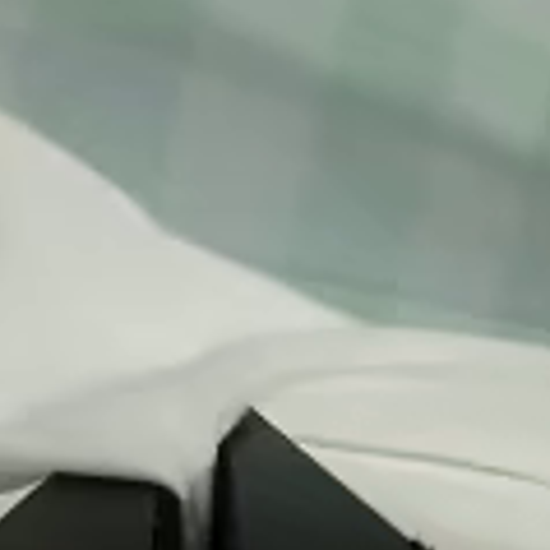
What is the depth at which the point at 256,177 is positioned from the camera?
26.2cm

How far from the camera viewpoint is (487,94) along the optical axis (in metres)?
0.30

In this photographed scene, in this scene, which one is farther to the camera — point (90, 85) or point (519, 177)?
point (519, 177)

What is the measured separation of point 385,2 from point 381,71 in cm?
1.7

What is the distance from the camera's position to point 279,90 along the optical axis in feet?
0.86

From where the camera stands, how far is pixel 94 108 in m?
0.23

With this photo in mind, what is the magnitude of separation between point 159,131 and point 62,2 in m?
0.04

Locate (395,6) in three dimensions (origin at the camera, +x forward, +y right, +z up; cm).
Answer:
(27.7, 3.0, 6.7)

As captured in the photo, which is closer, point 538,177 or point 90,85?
point 90,85

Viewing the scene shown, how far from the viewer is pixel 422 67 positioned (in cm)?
28.6

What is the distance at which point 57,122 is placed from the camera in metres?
0.23

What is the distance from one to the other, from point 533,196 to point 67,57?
0.487 feet

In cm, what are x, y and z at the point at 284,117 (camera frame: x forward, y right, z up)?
(26.4, 0.2, 3.7)

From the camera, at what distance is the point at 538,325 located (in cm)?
32.8

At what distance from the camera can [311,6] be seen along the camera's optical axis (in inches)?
10.34

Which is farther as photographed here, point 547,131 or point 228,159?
point 547,131

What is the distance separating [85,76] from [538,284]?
0.509ft

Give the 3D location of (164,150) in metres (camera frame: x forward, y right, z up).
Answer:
(0.246, -0.025, 0.028)

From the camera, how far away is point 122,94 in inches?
9.37
